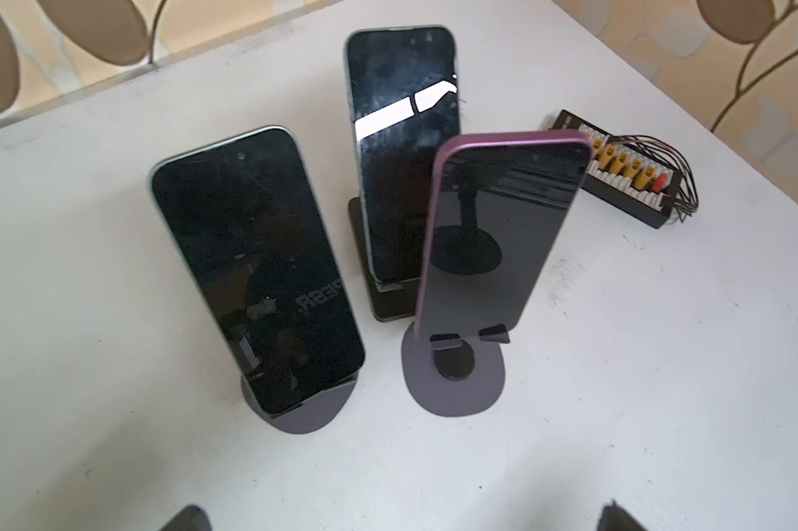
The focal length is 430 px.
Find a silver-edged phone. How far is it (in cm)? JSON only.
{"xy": [257, 269], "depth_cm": 22.5}
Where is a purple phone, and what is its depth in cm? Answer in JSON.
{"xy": [497, 235], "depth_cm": 22.1}
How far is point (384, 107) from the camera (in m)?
0.26
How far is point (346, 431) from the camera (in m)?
0.31
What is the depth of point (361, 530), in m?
0.29
